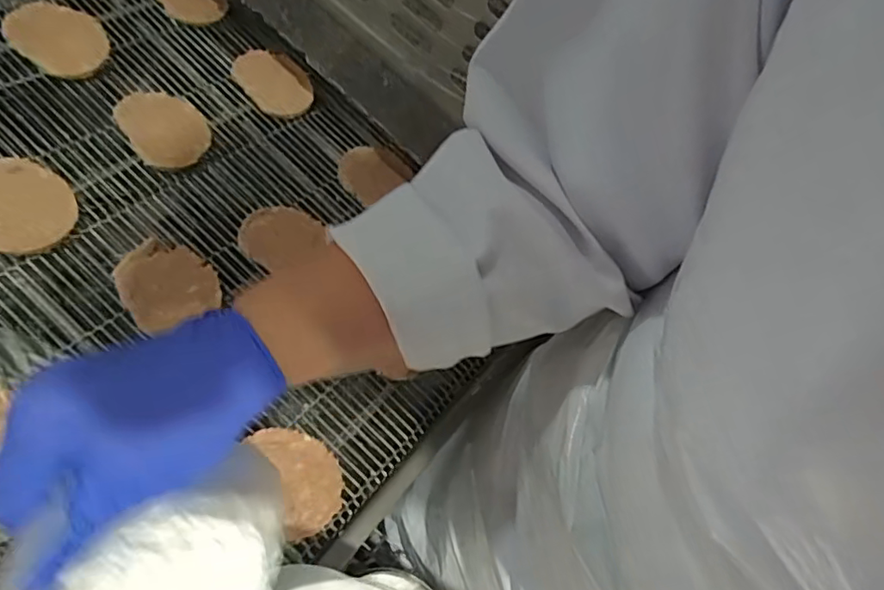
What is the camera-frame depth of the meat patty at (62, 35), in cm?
44.0
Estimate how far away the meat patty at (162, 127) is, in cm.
44.1
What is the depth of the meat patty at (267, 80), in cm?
50.2
